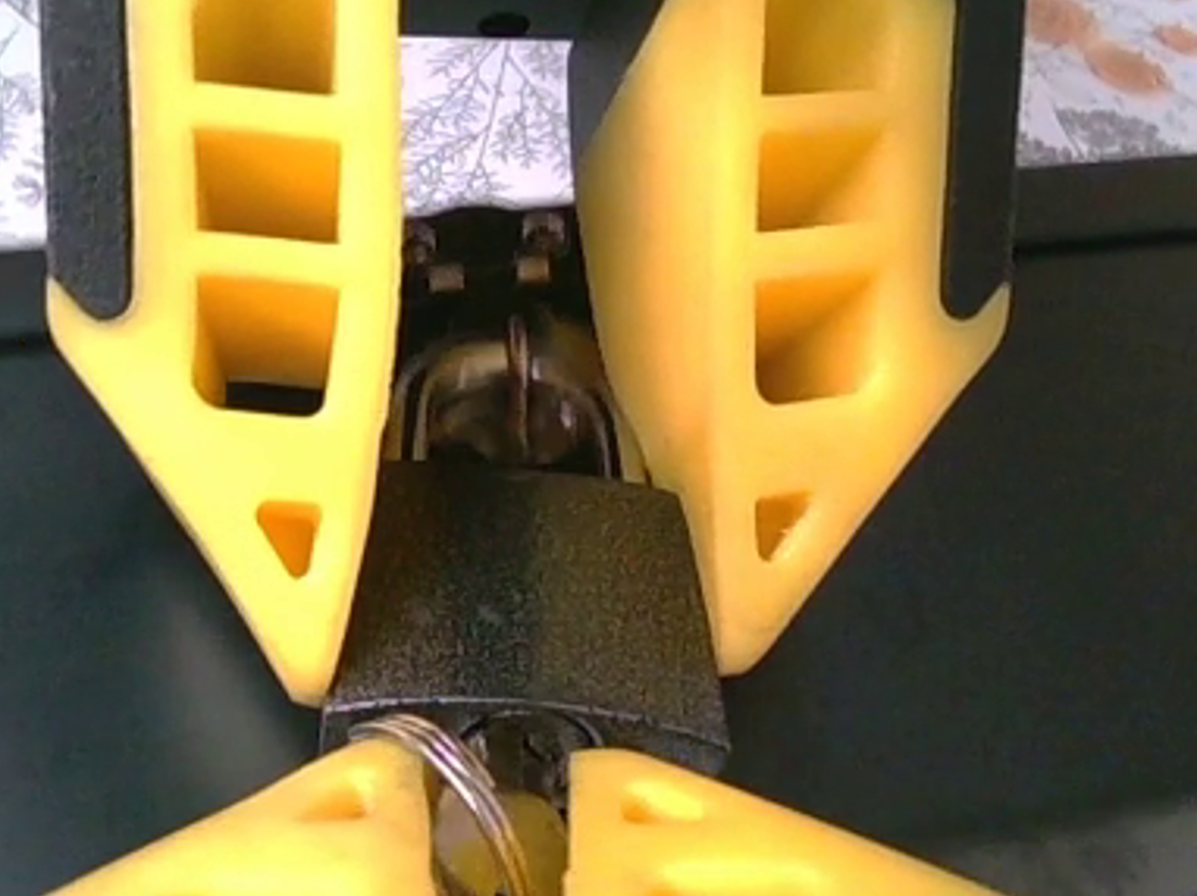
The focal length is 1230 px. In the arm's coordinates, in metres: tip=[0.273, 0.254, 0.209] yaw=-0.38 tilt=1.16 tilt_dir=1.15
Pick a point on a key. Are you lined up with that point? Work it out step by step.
Key: at (524, 878)
Where the gripper would land if lowered vertically: (501, 803)
Gap right in the image: about 0.002 m
Gap up in the image: about -0.007 m
Image right, in the arm's axes = (cos(yaw), sin(yaw)) = (cos(-0.38), sin(-0.38)) = (0.929, -0.371)
Image up, in the arm's axes = (-sin(yaw), cos(yaw)) = (0.371, 0.929)
Move = gap right * image right + gap up * image up = 0.002 * (0.929, -0.371) + (-0.007) * (0.371, 0.929) = (-0.001, -0.007) m
Goal = tip + move = (0.273, 0.254) + (-0.001, -0.007) = (0.272, 0.247) m
Length of the move = sqrt((-0.001)^2 + (-0.007)^2) = 0.007 m
Lined up (within 0.02 m)? 0.007 < 0.02, so yes
